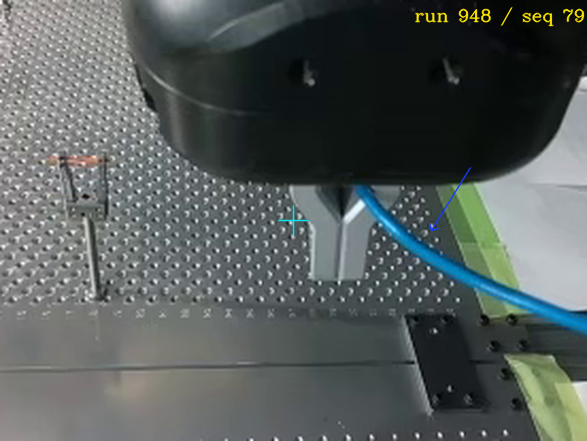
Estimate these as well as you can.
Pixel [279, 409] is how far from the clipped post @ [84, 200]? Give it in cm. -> roughly 23.3 centimetres
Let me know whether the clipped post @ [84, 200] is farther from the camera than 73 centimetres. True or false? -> false
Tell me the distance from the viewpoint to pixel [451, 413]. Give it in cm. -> roughly 56.3 centimetres
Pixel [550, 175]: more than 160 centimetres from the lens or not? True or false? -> false
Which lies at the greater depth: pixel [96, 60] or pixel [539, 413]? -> pixel [96, 60]
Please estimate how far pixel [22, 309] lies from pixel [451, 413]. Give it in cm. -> roughly 38.5 centimetres
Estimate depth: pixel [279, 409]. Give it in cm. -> roughly 53.9 centimetres
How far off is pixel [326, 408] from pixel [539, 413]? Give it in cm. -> roughly 19.1 centimetres
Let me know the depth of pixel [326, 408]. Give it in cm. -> roughly 54.8 centimetres
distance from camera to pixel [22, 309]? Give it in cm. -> roughly 56.5 centimetres
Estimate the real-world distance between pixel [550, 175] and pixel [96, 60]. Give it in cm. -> roughly 59.4 centimetres
